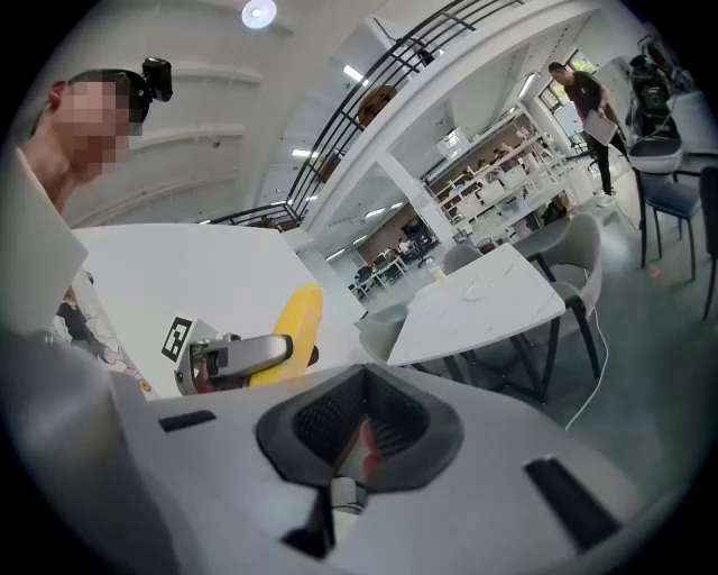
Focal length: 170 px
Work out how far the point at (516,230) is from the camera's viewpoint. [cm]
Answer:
209.4 cm.
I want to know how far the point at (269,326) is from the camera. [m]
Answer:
1.058 m.
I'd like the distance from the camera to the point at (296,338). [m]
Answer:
0.153 m.
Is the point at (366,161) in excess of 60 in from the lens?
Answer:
Yes.
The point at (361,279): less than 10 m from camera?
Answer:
Yes.
